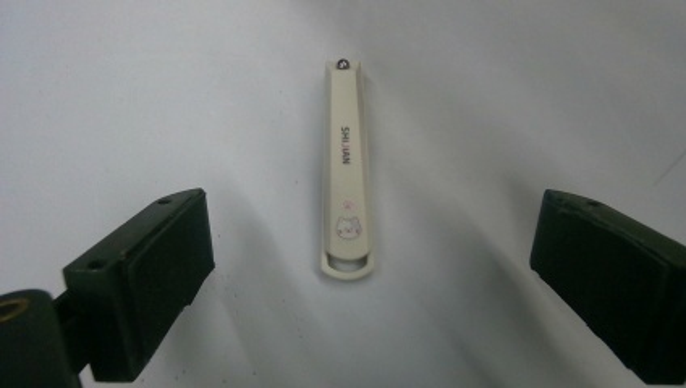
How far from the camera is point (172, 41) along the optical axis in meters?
0.132

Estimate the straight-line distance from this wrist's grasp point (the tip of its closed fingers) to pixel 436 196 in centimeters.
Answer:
2.2

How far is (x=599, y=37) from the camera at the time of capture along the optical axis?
135 mm

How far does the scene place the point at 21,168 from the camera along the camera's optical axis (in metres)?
0.114

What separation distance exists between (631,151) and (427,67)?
2.98 inches

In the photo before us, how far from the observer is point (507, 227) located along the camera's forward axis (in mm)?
111

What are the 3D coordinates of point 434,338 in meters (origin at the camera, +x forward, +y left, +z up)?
(0.100, -0.026, -0.042)

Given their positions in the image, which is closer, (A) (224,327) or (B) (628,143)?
(A) (224,327)

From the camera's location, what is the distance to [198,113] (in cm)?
12.2

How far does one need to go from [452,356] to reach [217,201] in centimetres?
8.4

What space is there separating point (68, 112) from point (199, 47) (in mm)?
50

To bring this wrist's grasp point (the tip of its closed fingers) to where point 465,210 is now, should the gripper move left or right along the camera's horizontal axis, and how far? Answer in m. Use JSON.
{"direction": "right", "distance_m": 0.030}

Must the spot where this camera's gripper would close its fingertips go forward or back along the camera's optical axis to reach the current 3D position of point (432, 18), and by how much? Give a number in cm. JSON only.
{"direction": "forward", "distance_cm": 2.5}

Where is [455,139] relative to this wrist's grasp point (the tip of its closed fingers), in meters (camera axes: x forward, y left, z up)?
(0.008, -0.030, 0.025)

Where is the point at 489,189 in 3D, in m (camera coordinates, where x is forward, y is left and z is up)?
(0.115, -0.048, 0.001)

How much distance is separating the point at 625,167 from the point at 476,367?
0.276 feet

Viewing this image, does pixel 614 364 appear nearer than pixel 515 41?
Yes

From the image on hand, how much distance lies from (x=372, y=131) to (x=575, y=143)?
70mm

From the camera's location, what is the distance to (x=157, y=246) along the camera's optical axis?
6.8 cm

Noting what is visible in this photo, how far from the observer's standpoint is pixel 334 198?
10.5 centimetres

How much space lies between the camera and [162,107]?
123 millimetres

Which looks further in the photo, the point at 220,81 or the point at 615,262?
the point at 220,81

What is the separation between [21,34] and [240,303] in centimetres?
13.2

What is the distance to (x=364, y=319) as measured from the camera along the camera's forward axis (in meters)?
0.102

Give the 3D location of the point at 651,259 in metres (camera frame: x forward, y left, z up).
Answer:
(0.062, -0.055, -0.012)

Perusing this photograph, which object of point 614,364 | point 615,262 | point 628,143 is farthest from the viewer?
point 628,143

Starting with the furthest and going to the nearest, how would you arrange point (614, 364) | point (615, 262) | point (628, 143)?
1. point (628, 143)
2. point (614, 364)
3. point (615, 262)
